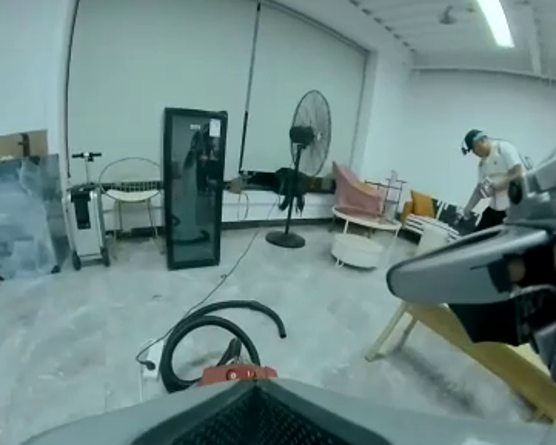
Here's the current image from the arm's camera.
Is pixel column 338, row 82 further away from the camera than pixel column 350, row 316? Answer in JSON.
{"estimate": true}
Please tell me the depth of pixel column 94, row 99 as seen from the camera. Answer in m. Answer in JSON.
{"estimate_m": 1.68}
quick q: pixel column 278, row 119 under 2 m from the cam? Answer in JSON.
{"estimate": false}
